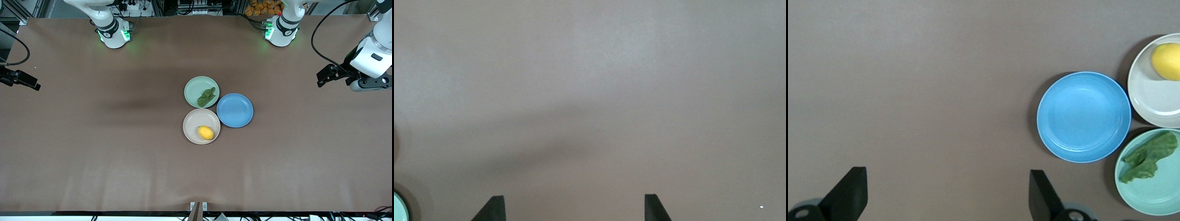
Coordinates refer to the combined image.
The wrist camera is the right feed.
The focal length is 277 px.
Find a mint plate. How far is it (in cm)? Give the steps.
Pixel: (1170, 190)
Endpoints: (1152, 130), (1152, 215)
Apparent size = 215 - 130 = 85 px
Physical size: about 19.4 cm
Distance from the camera = focal length * physical size / apparent size = 277 * 19.4 / 85 = 63.2 cm
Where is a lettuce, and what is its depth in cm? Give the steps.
Pixel: (1149, 156)
Endpoints: (1119, 179), (1177, 140)
Apparent size = sqrt((1177 - 1119)^2 + (179 - 140)^2) = 70 px
Physical size: about 14.7 cm
Distance from the camera = focal length * physical size / apparent size = 277 * 14.7 / 70 = 58.2 cm
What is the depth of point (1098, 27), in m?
0.58
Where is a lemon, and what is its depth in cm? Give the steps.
Pixel: (1171, 62)
Endpoints: (1170, 43), (1170, 80)
Apparent size = 80 - 43 = 37 px
Physical size: about 7.2 cm
Distance from the camera = focal length * physical size / apparent size = 277 * 7.2 / 37 = 53.9 cm
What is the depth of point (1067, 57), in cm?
59.3
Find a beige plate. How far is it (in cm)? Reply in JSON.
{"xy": [1163, 100], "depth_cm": 59.0}
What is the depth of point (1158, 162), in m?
0.61
